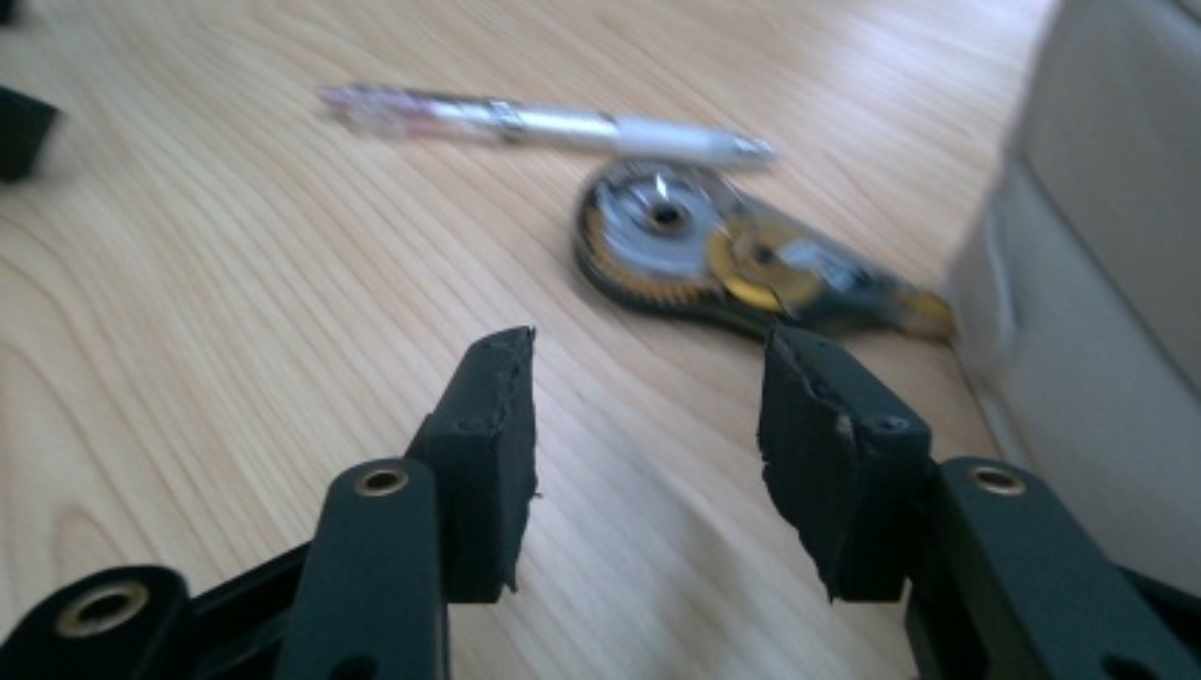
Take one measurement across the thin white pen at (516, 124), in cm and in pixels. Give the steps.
Physical size ~ 14.4 cm
Edges: (328, 105), (773, 150)
Apparent size = sqrt((773 - 328)**2 + (150 - 105)**2) = 447 px
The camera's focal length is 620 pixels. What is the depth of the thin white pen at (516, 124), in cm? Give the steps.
Distance = focal length * physical size / apparent size = 620 * 14.4 / 447 = 20.0 cm
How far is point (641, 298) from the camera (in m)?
0.16
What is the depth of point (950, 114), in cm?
23.5
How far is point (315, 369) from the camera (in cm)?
14.1
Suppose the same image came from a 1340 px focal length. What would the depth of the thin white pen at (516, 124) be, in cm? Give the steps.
Distance = focal length * physical size / apparent size = 1340 * 14.4 / 447 = 43.2 cm
